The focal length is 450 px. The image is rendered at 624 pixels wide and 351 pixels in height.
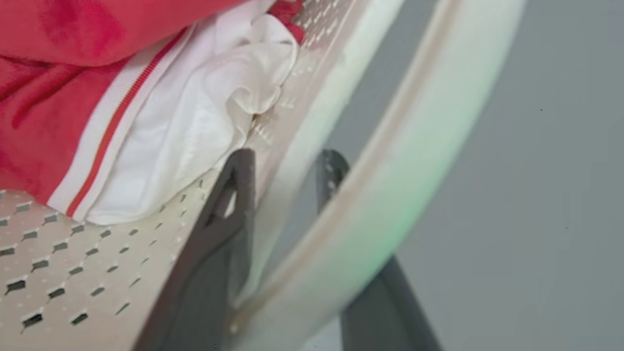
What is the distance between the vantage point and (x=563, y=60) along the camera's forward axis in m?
0.462

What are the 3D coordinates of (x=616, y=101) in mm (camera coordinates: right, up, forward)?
(310, 77, 472)

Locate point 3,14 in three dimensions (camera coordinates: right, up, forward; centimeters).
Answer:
(-12.2, 6.3, 16.1)

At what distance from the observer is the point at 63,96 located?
180 mm

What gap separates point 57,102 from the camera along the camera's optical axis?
18.0 cm

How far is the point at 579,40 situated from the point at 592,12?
0.033 meters

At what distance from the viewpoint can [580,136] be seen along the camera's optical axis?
465 millimetres

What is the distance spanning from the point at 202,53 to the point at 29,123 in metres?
0.080

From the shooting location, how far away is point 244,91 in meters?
0.172

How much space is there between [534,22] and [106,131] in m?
0.434

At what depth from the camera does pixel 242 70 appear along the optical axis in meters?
0.172

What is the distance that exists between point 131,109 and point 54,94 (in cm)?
3.5

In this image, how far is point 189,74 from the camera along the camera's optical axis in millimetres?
181

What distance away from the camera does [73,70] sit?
0.588 feet

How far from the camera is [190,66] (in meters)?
0.182

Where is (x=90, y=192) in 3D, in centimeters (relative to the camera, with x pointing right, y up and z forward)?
(-9.3, -0.7, 18.2)
